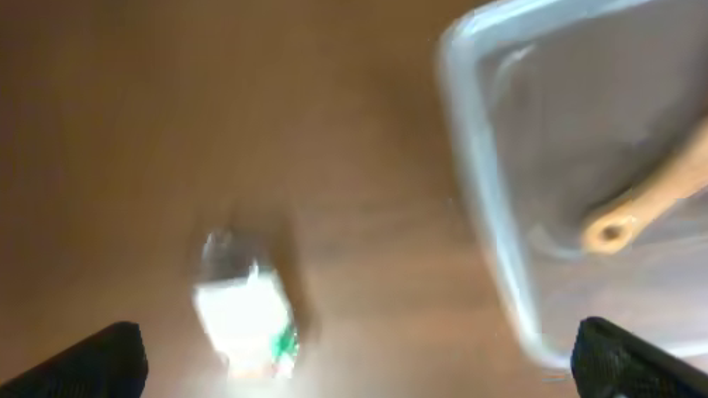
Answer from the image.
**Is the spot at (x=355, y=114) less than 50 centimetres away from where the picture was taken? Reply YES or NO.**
YES

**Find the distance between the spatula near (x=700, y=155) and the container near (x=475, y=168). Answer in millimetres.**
133 millimetres

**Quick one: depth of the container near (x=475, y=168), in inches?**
12.6 inches

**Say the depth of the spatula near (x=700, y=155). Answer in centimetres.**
26.4 centimetres

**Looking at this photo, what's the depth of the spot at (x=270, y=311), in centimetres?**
36.1 centimetres

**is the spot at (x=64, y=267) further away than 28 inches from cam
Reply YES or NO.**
NO

